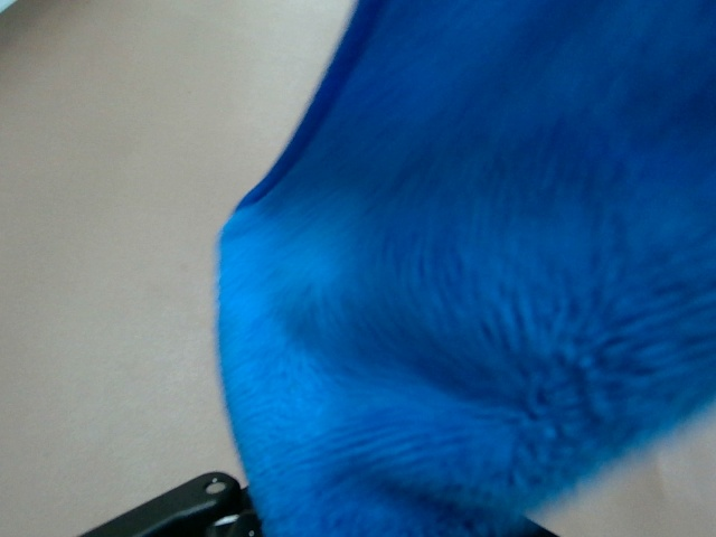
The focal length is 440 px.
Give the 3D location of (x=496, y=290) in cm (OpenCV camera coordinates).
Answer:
(3.2, 0.4, 10.2)

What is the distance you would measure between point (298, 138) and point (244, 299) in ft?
0.193

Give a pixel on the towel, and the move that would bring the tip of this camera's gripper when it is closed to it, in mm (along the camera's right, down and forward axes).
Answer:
(470,280), offset (37, -61, -59)

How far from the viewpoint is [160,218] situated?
0.450 metres

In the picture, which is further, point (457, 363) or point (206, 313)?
point (206, 313)

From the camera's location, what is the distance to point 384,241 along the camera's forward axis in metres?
0.117

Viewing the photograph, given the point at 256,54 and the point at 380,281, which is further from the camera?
the point at 256,54

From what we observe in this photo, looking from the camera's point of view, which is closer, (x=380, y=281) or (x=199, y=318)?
(x=380, y=281)

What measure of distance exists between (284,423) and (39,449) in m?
0.327

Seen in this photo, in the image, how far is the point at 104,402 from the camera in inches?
13.72

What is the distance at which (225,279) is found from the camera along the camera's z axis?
14.5 centimetres

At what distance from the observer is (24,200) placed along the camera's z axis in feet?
1.348

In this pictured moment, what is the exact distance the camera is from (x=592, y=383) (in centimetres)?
8.8

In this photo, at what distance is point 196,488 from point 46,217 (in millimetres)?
412

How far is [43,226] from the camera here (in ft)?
1.326

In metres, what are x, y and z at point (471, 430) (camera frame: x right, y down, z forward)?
(0.023, 0.032, 0.089)

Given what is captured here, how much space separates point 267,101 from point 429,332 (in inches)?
22.38

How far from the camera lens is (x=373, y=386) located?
0.102 m
